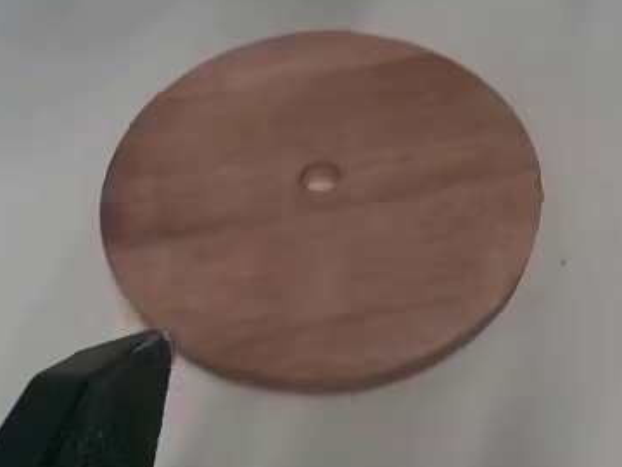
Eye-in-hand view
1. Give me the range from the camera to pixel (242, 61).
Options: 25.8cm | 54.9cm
25.8cm
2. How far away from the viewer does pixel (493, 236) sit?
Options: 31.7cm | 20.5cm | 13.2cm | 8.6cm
20.5cm
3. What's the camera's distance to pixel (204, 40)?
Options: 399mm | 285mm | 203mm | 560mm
285mm
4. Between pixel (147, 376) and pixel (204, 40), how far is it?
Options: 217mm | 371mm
217mm
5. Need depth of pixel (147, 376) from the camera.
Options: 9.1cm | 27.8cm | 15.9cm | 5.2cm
9.1cm
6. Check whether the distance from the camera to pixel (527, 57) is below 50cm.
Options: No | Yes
Yes
